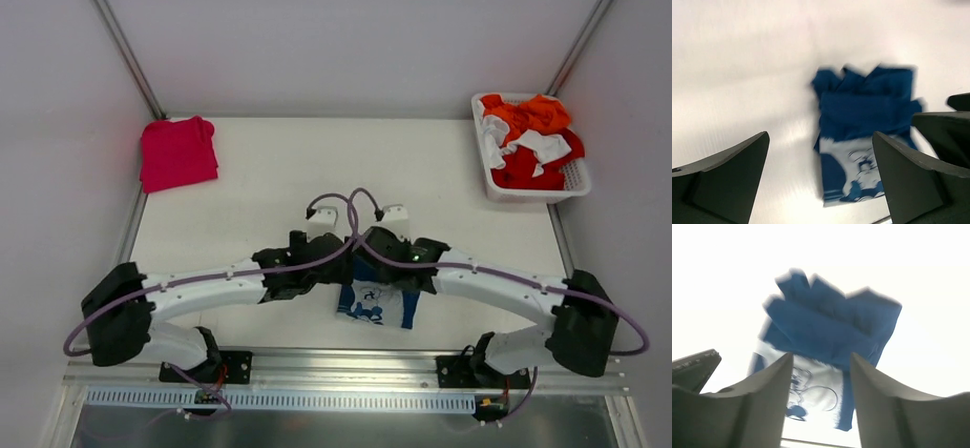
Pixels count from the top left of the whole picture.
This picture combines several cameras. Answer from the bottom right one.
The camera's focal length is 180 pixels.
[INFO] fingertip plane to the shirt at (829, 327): 0.08 m.
